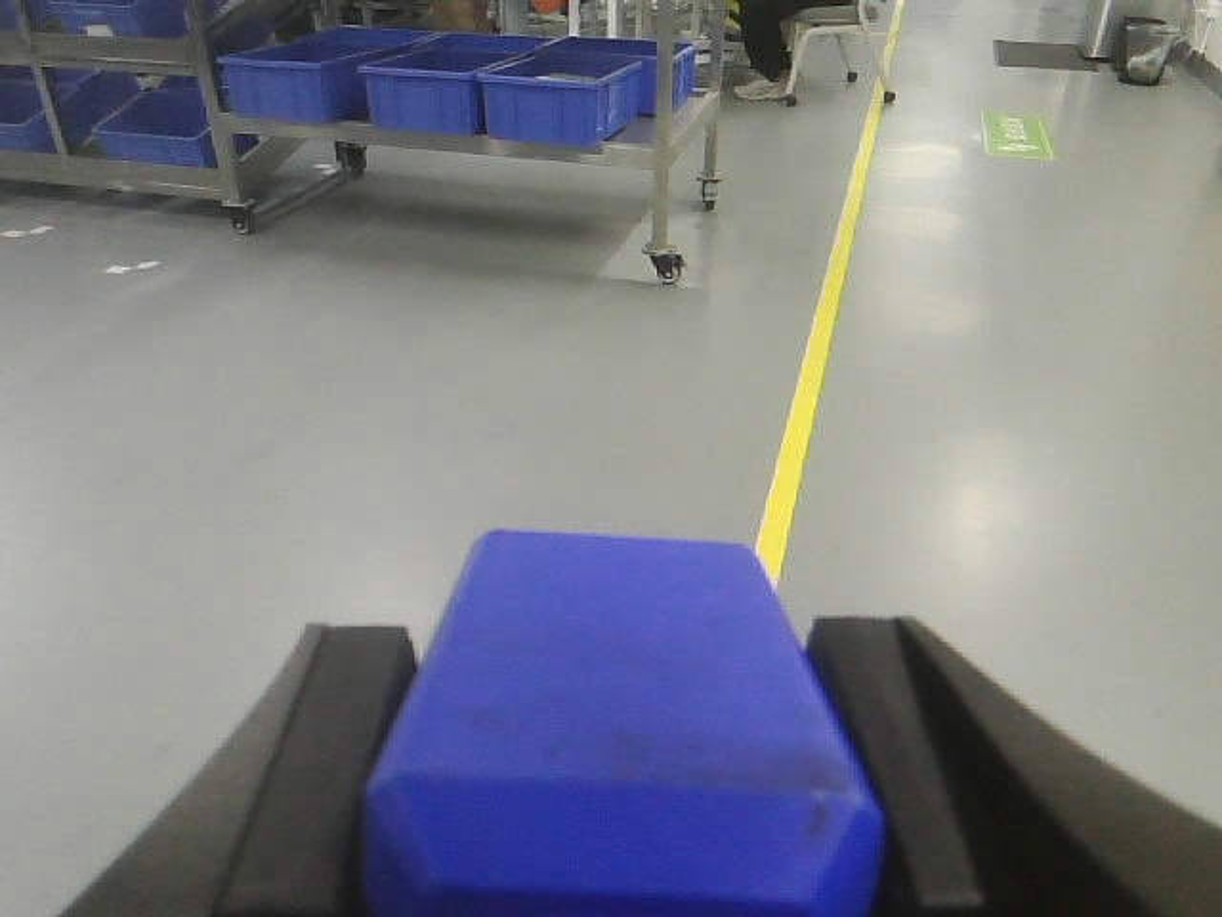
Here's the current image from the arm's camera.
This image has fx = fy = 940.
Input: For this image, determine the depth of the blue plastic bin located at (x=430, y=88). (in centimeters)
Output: Along the camera's viewing axis, the blue plastic bin located at (x=430, y=88) is 254.1 cm out.
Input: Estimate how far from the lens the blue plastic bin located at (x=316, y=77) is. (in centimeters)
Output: From the viewpoint of this photo, the blue plastic bin located at (x=316, y=77) is 261.5 cm away.
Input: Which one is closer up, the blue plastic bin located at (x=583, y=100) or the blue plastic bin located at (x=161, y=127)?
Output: Out of the blue plastic bin located at (x=583, y=100) and the blue plastic bin located at (x=161, y=127), closest to the camera is the blue plastic bin located at (x=583, y=100).
